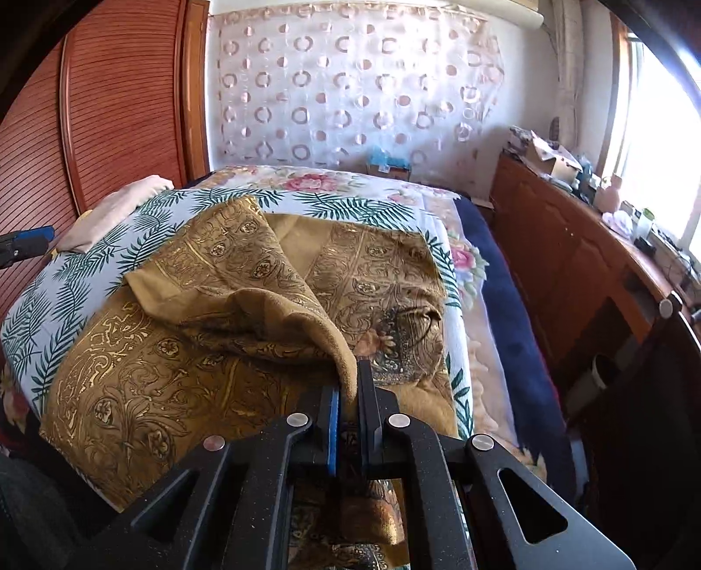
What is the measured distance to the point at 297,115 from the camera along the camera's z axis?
1733 millimetres

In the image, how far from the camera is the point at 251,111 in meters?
1.72

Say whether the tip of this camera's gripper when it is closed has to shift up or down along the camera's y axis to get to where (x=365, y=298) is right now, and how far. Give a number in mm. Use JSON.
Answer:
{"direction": "up", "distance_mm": 36}

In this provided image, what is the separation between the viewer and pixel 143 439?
115 mm

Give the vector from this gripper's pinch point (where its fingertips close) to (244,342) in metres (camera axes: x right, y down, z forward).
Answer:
(-0.069, -0.007, 0.039)

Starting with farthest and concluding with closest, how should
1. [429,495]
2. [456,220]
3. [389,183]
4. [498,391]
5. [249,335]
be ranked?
[389,183]
[456,220]
[498,391]
[249,335]
[429,495]

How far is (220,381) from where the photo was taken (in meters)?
0.16

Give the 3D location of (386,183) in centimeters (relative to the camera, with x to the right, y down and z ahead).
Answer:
(19.4, -59.8, 134.0)

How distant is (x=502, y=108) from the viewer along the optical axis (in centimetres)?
142.8

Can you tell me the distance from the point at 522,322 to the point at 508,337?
0.09m

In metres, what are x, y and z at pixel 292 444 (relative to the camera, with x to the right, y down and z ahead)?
(-0.017, 0.044, 0.072)

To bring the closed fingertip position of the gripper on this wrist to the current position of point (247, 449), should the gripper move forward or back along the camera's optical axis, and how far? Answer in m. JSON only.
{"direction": "back", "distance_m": 0.058}

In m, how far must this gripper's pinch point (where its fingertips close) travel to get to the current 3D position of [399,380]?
0.06

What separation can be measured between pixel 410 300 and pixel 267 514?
0.701 ft

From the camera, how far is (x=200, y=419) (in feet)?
0.45

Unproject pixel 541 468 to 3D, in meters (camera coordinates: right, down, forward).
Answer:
(0.325, 0.289, 0.308)

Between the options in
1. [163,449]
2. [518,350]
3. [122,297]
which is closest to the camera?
[163,449]

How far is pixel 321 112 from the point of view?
5.606ft

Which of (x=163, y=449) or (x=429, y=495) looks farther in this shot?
(x=163, y=449)

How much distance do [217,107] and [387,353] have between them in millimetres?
2487

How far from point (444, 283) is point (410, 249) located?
0.199ft

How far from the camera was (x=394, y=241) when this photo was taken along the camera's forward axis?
32.5cm

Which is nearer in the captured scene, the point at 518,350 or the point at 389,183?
the point at 518,350

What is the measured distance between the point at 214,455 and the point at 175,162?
1.55 m

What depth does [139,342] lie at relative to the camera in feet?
0.56

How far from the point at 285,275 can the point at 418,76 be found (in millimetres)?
2035

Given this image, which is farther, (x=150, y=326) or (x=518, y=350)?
(x=518, y=350)
